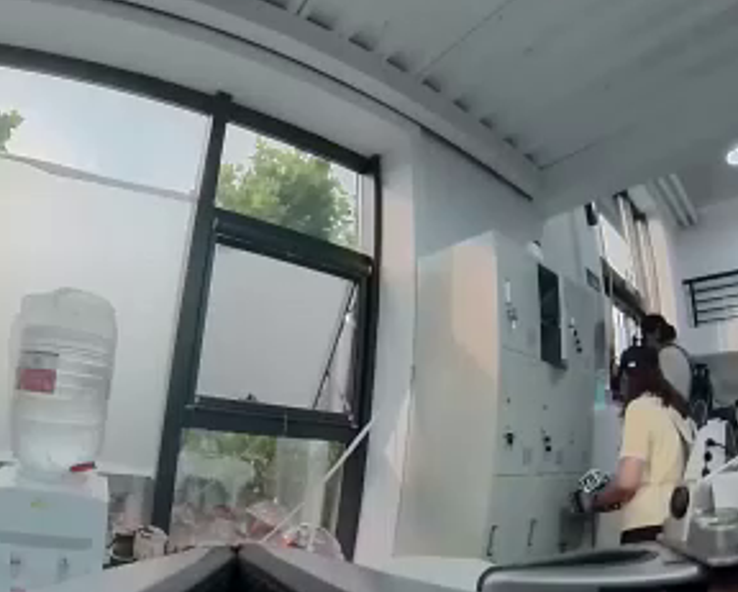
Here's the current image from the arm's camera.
I'd like the distance from the camera to the surface at (196, 337). (Unit: meters)
Answer:
1.37
I'd like the distance from the camera to the surface at (506, 477). (Unit: meters)
Answer:
1.33
I'd like the distance from the camera to the surface at (134, 547). (Unit: meters)
Answer:
0.90
I'd like the distance from the camera to the surface at (495, 57). (Unit: meters)
Answer:
1.97
I'd like the distance from the camera to the surface at (342, 411). (Unit: meters)
Answer:
1.81
I'd like the distance from the camera to the surface at (465, 201). (Unit: meters)
Answer:
2.27
Quick sanity check: the surface at (313, 62) more than 1 metre out from the camera?
Answer:
Yep
need distance the surface at (196, 337) to the surface at (465, 201)
(Unit: meters)
Answer:
1.64
